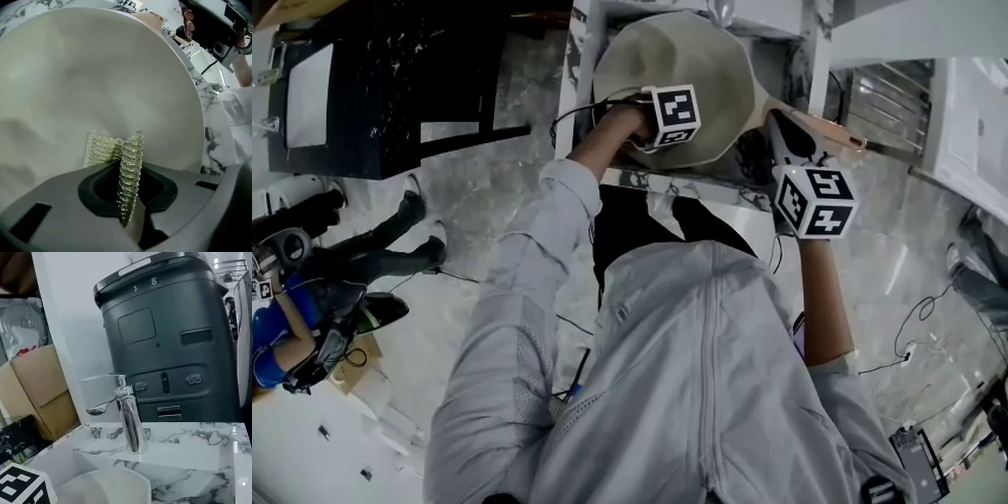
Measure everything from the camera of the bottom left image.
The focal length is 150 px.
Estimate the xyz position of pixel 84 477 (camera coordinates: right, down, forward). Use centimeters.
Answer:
(-10.7, 24.7, 32.7)

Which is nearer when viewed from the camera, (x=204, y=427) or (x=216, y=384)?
(x=204, y=427)

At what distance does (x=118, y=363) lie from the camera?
776mm

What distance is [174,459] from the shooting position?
268mm

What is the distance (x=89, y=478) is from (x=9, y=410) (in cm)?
90.9

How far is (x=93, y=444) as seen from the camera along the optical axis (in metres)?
0.409

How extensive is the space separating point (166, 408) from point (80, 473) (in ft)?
1.492

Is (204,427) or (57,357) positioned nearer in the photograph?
(204,427)

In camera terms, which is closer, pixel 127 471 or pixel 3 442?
pixel 127 471

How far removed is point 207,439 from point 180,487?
0.370 ft

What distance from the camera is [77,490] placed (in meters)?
0.312

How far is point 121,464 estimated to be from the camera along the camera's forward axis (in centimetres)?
30.8

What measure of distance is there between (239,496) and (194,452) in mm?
164

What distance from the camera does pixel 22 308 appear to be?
155.1 centimetres

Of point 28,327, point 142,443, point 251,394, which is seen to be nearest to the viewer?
point 142,443

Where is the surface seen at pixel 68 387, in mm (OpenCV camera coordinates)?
(-331, 46, 866)

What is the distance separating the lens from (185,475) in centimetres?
23.6

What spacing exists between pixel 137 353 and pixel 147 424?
39.8 cm

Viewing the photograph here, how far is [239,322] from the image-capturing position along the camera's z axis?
3.006 feet

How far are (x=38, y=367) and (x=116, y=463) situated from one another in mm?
658

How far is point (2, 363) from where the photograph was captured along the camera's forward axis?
4.553 feet

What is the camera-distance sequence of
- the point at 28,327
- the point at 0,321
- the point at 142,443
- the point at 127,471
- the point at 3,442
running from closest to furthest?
the point at 127,471, the point at 142,443, the point at 3,442, the point at 0,321, the point at 28,327

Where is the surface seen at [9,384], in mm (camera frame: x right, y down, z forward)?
(-626, 0, 735)
